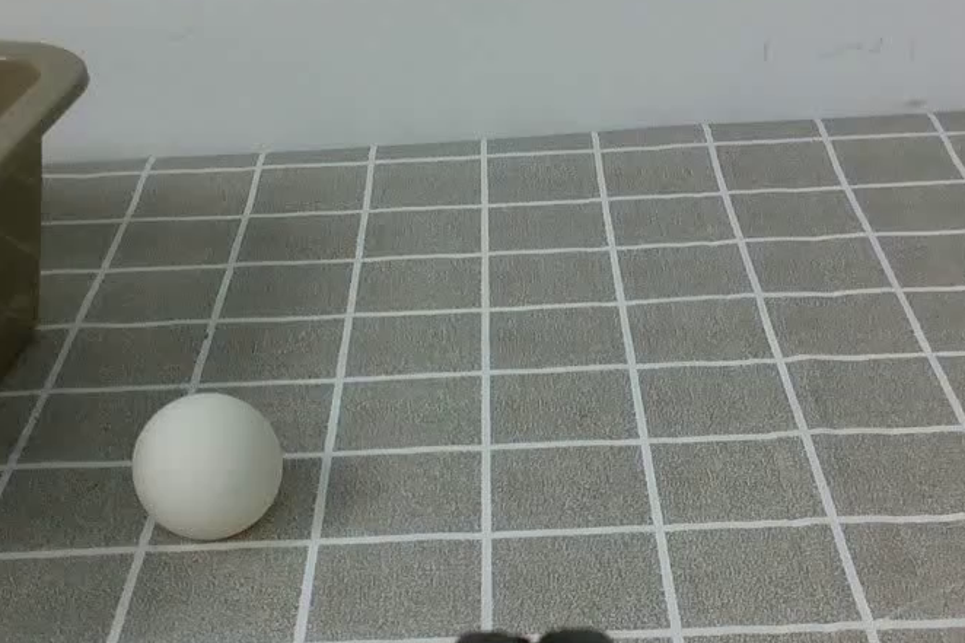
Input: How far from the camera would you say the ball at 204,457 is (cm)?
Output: 35.4 cm.
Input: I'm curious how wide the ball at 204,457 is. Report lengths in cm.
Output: 4.0 cm.
